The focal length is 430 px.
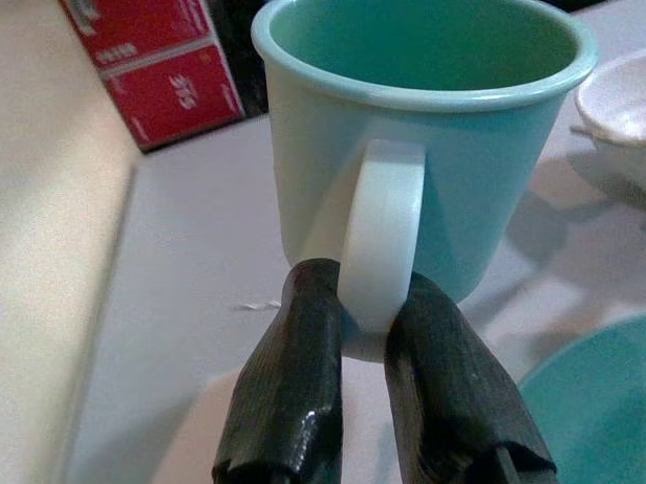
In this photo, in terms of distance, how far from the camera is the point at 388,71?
0.15 m

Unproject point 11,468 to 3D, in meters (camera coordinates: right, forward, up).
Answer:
(-0.146, 0.200, -0.106)

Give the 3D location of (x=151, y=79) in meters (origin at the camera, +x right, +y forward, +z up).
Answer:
(-0.210, 0.519, 0.200)

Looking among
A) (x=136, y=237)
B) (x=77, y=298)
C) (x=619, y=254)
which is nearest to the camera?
(x=619, y=254)

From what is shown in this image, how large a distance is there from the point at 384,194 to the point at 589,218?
9.29 inches

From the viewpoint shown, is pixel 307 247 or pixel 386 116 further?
pixel 307 247

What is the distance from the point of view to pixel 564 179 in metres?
0.29

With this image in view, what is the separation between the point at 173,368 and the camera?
0.26 m

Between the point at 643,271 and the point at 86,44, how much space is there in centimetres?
56.3

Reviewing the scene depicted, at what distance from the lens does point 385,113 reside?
8.2cm

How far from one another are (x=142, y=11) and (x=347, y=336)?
20.98 inches

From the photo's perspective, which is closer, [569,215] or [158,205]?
[569,215]

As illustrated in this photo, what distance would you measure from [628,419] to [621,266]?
10.6cm

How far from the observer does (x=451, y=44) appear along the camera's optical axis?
0.14 m

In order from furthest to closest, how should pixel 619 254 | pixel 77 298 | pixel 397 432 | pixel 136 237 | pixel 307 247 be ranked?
pixel 136 237 → pixel 77 298 → pixel 619 254 → pixel 307 247 → pixel 397 432

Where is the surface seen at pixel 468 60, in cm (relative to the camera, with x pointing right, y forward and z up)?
(4.7, 13.7, 5.9)

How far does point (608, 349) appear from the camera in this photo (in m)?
0.17

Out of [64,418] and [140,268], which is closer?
[64,418]

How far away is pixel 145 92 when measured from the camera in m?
0.52

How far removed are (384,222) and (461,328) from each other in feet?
0.07

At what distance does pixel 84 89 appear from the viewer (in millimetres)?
451

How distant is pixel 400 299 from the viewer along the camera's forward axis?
2.96 inches
